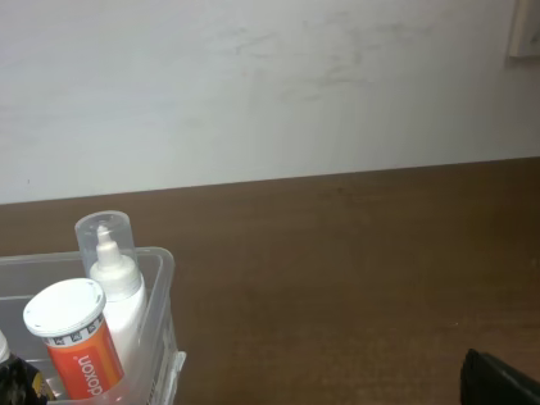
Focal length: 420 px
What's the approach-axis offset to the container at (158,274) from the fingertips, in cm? About 16.0 cm, forward only.
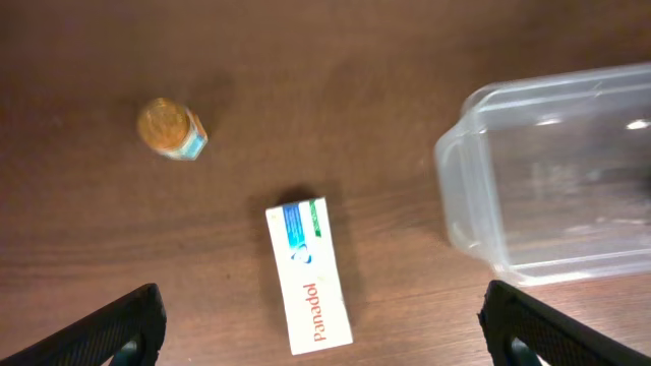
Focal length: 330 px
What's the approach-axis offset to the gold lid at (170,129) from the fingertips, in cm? About 17.8 cm, forward only.
